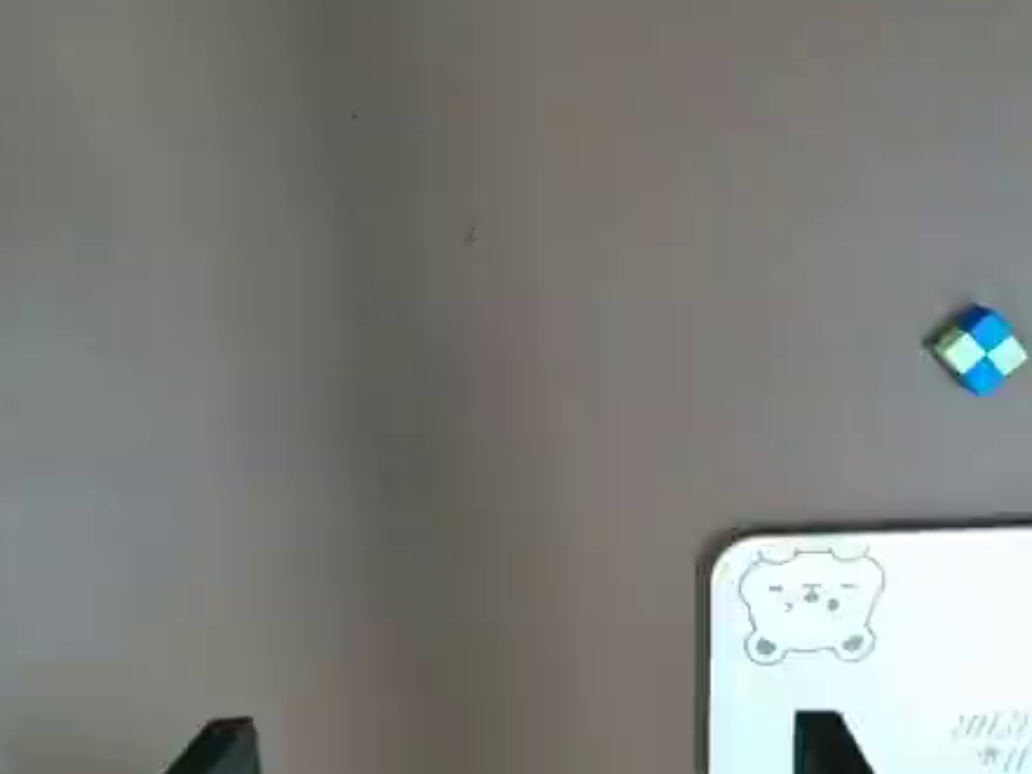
Q1. If the camera turned toward the white tray seen at column 974, row 653 and badly overshot, from which edge of the view would the white tray seen at column 974, row 653 leave, left or right?
A1. Left.

Q2. The block seen at column 981, row 348 is bigger than the white tray seen at column 974, row 653 in real life: true or false?
A2. False.

Q3. Which side of the frame should the arm head for if it wants to touch the block seen at column 981, row 348: right or left?
A3. Right.

